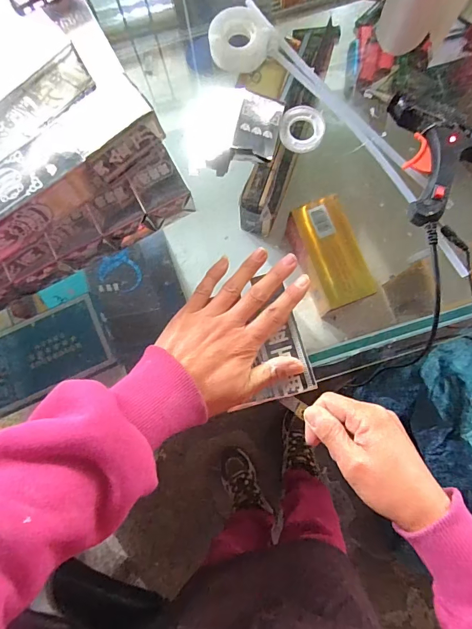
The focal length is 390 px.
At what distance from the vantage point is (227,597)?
51.8 centimetres

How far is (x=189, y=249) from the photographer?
60.8 centimetres

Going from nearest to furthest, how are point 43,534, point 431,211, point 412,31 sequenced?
point 43,534 → point 431,211 → point 412,31

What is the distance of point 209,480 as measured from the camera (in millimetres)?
1099

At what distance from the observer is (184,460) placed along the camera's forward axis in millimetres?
1110

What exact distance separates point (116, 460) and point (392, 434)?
0.655 ft

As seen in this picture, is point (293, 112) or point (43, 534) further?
point (293, 112)

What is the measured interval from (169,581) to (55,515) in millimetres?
1041

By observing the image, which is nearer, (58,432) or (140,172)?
(58,432)

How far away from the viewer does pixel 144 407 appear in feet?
0.929

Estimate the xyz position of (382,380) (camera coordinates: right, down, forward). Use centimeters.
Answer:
(40.2, 18.3, 107.0)

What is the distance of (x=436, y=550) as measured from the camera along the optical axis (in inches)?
10.40

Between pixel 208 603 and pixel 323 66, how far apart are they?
0.756 meters

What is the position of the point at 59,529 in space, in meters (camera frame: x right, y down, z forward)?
(-0.105, 0.128, 0.231)

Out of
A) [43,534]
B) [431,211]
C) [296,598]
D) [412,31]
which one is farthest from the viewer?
[296,598]

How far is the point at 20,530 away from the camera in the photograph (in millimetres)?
217

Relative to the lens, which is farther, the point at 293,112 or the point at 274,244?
the point at 274,244

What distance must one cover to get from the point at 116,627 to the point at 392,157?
85.6 centimetres

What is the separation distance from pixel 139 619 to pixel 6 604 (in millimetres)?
626

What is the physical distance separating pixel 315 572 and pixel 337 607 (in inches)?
2.68

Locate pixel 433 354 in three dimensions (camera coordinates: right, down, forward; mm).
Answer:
(505, 101, 994)

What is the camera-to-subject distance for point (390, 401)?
105.6cm

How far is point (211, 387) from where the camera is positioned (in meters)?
0.311
